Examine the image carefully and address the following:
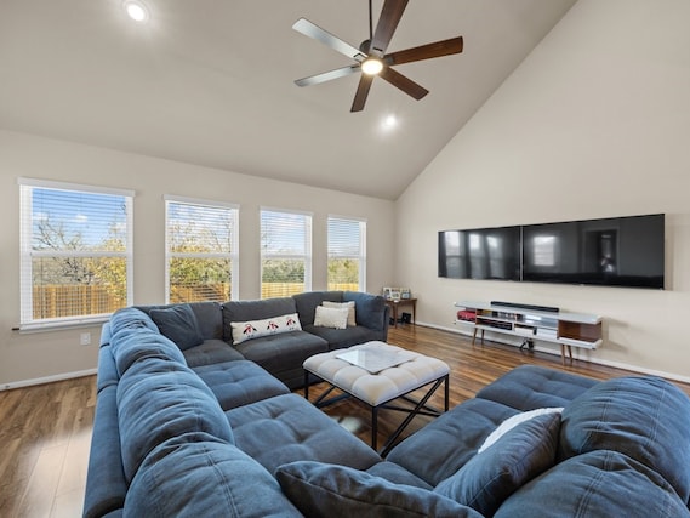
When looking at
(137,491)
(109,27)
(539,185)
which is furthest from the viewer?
(539,185)

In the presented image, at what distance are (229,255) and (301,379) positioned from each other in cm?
213

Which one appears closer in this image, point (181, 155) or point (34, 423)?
point (34, 423)

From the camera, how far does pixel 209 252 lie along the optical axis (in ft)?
13.8

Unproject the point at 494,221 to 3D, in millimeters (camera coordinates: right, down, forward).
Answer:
(2284, -573, 4582)

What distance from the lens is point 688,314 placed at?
9.93 ft

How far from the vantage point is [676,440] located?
0.82 meters

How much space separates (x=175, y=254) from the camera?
3947 mm

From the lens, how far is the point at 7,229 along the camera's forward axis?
306 cm

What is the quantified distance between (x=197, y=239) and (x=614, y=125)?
5255 mm

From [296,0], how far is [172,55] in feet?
3.92

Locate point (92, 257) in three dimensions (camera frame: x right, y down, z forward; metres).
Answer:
(-2.70, -0.01, 3.45)

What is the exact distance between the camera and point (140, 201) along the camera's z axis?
3.67m

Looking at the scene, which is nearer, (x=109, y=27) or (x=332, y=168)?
(x=109, y=27)

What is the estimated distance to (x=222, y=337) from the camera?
10.6 ft

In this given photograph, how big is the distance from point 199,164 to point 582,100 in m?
4.85

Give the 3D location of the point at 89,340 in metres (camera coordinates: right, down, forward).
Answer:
(-2.73, 0.87, 3.44)

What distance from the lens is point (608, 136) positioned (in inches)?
137

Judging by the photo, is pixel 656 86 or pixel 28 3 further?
pixel 656 86

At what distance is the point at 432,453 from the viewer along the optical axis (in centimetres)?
136

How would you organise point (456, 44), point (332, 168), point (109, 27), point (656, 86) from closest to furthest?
point (456, 44) < point (109, 27) < point (656, 86) < point (332, 168)

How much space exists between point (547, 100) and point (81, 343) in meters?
6.26

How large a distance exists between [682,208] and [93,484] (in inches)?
191
